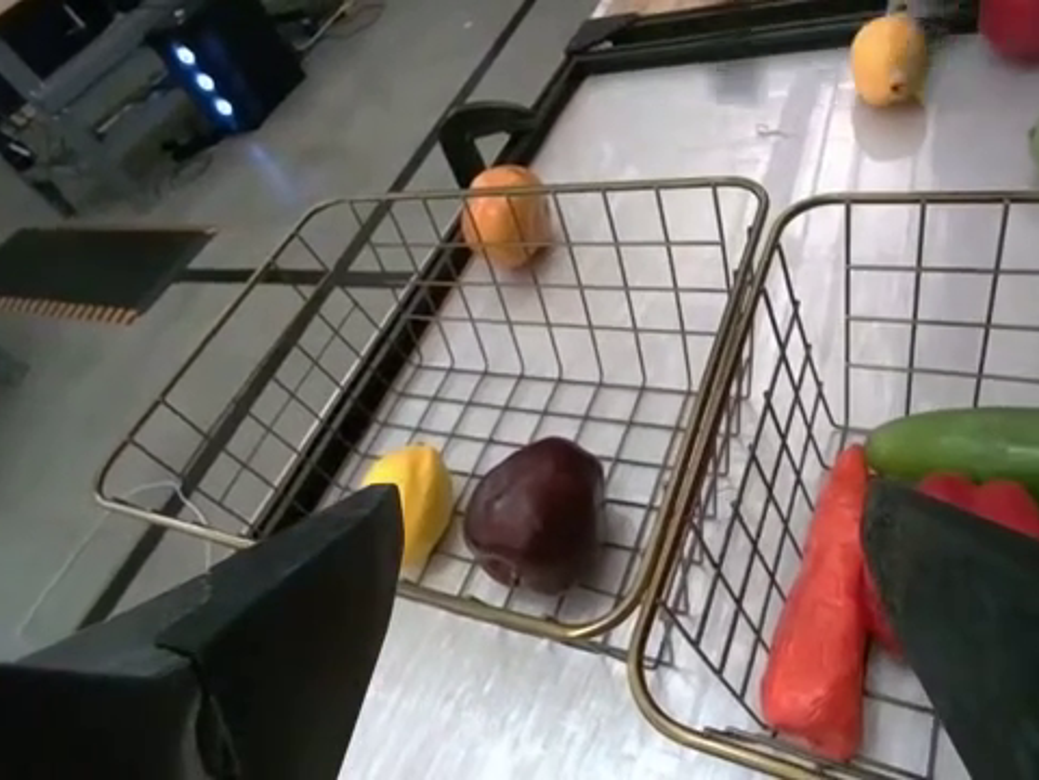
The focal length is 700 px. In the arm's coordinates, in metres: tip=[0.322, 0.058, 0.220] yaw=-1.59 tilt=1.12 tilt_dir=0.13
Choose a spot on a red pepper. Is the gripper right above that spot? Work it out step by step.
Red pepper: at (996, 499)
Spot straight below the gripper: (719, 723)
Gap right in the image ~ 0.111 m
Gap up in the image ~ 0.093 m
Image right, in the arm's axes = (cos(yaw), sin(yaw)) = (cos(-1.59), sin(-1.59)) = (-0.019, -1.000)
Image up, in the arm's axes = (-sin(yaw), cos(yaw)) = (1.000, -0.019)
Move = gap right * image right + gap up * image up = 0.111 * (-0.019, -1.000) + 0.093 * (1.000, -0.019) = (0.091, -0.113) m
Goal = tip + move = (0.322, 0.058) + (0.091, -0.113) = (0.413, -0.055) m
Length of the move = sqrt(0.091**2 + (-0.113)**2) = 0.145 m
Lined up (within 0.02 m)? 0.145 >= 0.02, so no
